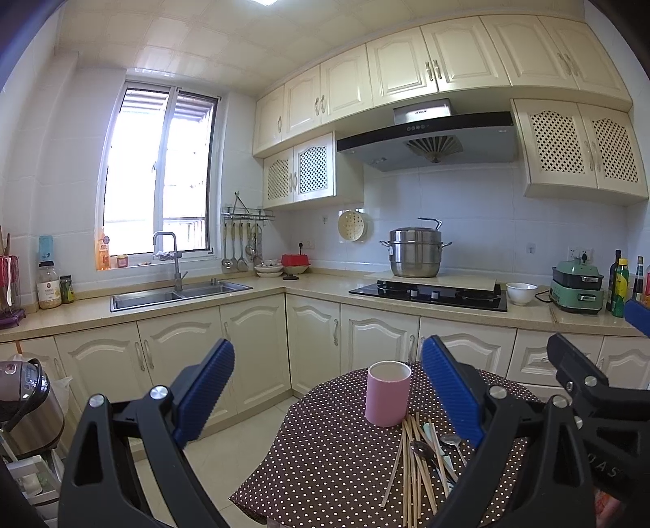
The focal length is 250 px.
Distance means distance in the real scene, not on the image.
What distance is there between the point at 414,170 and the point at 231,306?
1357 millimetres

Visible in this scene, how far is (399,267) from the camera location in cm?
121.7

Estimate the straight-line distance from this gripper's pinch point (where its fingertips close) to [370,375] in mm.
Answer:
329

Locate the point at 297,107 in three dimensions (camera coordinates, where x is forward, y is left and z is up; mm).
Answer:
(1474, 204, 1150)

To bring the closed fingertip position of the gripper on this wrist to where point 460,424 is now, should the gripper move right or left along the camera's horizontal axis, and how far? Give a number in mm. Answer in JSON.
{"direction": "right", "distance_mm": 50}

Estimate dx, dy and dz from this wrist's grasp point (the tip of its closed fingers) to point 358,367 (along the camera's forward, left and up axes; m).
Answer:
(1.049, -0.157, -0.444)

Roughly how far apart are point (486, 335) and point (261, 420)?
1287 mm

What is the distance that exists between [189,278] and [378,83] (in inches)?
67.06

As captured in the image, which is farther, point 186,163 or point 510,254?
point 186,163

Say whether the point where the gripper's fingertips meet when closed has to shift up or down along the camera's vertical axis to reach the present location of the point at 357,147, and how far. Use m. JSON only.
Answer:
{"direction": "up", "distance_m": 0.667}

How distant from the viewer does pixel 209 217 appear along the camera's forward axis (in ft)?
5.662

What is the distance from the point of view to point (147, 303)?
1.025 meters

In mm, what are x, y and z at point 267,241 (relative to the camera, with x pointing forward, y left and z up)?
(2039, 499, 255)

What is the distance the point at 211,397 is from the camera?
0.084 m

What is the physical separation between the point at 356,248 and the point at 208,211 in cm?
116.0

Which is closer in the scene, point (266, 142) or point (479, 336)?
point (479, 336)

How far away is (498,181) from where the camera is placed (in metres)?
1.112

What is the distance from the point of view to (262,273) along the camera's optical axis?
1.871 metres

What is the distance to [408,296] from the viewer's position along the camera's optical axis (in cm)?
111.0

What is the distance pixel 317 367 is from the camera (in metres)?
1.371

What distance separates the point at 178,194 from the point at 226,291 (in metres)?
0.857

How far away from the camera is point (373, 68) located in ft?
3.504

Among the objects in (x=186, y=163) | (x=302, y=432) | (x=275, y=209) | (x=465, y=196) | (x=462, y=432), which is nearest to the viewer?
(x=462, y=432)

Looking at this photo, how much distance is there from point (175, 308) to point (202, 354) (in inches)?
10.45

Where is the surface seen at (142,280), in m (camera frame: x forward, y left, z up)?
(1.280, 1.173, -0.053)

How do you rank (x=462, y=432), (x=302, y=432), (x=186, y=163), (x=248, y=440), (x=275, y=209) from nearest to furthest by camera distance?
(x=462, y=432), (x=302, y=432), (x=248, y=440), (x=186, y=163), (x=275, y=209)

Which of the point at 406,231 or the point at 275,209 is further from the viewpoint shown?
the point at 275,209
